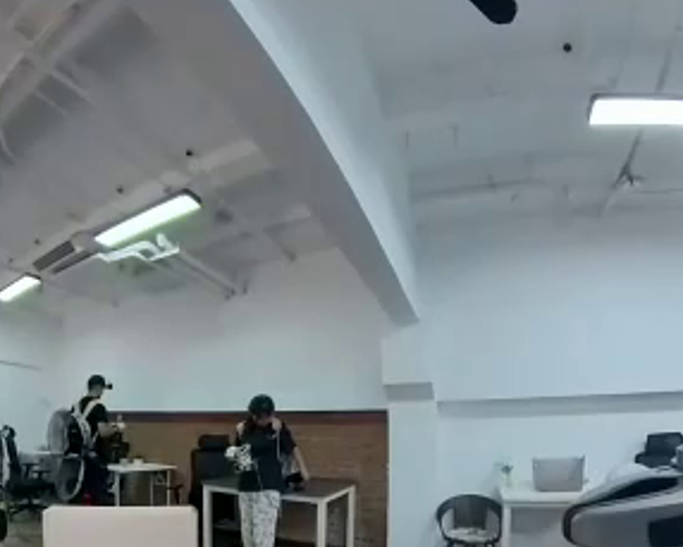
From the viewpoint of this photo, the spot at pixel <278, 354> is 3.60 m away.
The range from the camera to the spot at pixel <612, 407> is 2.49 m.
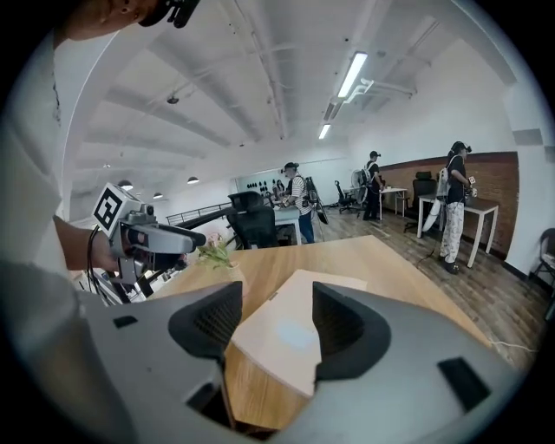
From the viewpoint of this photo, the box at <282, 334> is 0.24 m away.
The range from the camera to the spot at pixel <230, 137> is 4.51 m.
